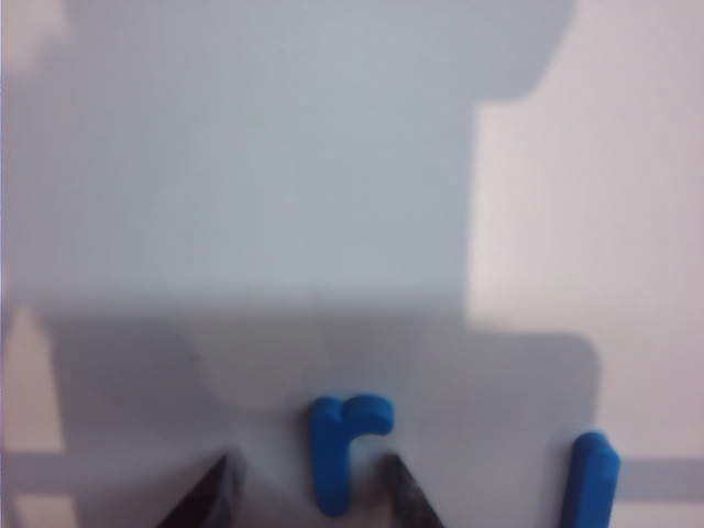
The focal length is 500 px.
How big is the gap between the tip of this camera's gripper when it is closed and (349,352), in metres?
0.021

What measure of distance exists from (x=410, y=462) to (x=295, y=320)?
0.125 ft

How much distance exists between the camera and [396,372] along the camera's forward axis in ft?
0.319

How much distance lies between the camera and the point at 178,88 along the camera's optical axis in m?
0.084

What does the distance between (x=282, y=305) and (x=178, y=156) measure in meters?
0.032

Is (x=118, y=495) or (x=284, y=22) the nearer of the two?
(x=284, y=22)

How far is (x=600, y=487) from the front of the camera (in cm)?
10.0

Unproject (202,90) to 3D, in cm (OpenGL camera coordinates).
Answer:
(-2.6, 2.9, -8.5)

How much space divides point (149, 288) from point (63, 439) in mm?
39

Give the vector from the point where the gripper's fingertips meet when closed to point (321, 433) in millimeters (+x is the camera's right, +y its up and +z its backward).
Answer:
(2, 5, 2)

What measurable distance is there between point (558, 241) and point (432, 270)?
0.023 metres

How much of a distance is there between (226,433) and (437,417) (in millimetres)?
43

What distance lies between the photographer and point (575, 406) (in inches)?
3.87

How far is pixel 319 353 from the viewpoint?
9.7cm

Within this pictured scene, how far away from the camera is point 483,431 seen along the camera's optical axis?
10.0cm

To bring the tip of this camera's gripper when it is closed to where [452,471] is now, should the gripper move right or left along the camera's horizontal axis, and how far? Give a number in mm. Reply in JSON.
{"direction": "right", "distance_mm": 28}

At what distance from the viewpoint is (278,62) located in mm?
83

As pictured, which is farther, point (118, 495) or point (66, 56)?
point (118, 495)

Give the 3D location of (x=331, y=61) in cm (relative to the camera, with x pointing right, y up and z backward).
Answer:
(-0.4, 3.3, -8.3)

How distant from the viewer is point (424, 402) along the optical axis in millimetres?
99

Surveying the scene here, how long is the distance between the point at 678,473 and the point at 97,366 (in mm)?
118

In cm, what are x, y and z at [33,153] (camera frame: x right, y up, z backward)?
(-5.7, 1.9, -8.8)

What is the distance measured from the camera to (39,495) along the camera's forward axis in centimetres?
10.6
